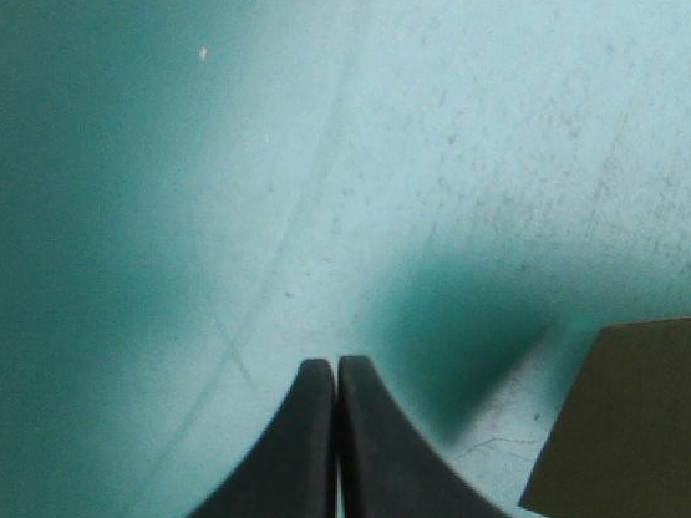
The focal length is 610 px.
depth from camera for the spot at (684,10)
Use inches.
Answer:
Depth: 14.0 in.
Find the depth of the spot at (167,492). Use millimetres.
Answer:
The camera is 267 mm from the spot at (167,492).
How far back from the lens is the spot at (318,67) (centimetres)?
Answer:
It's about 28.5 cm away.
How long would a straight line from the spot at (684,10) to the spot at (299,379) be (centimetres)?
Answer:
Estimated: 35.8 cm.
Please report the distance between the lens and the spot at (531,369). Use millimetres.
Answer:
327 mm, roughly.
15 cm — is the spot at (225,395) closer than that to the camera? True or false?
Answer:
False
